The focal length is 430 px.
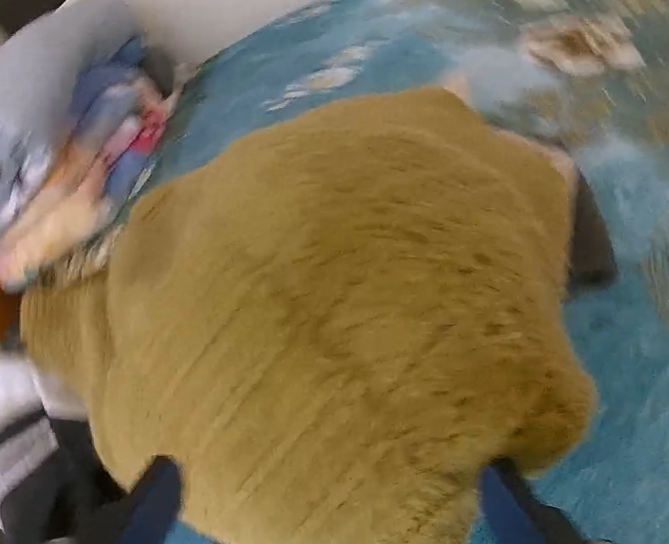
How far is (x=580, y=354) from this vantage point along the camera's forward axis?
23.0cm

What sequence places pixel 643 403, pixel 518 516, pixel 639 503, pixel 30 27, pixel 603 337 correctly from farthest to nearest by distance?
pixel 30 27 → pixel 603 337 → pixel 643 403 → pixel 639 503 → pixel 518 516

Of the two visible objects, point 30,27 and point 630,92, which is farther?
point 30,27

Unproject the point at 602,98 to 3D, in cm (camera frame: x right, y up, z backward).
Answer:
(26.6, 18.5, -34.9)

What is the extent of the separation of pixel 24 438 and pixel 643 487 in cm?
44.6

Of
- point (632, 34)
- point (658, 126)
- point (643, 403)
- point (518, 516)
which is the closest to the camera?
point (518, 516)

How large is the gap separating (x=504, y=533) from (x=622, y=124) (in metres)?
0.381

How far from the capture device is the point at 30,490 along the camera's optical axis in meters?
0.249

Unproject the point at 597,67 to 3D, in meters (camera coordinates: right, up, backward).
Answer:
(0.291, 0.243, -0.380)

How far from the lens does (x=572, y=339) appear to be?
23.8 cm

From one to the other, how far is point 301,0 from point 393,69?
0.970 meters

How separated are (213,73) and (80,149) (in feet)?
1.523

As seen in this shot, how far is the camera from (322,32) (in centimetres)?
83.6

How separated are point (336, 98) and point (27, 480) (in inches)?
22.87

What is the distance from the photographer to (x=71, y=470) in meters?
0.271

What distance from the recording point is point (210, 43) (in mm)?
1322

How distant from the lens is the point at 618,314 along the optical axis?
23.1cm

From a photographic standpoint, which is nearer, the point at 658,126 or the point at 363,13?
the point at 658,126

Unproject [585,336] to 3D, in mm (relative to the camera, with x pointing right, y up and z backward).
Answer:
(157, -35, -235)

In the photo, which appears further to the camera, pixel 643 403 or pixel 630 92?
pixel 630 92

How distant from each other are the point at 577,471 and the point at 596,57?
0.449 metres

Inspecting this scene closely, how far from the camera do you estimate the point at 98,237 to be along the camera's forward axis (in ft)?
2.433

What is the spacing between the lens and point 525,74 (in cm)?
42.2
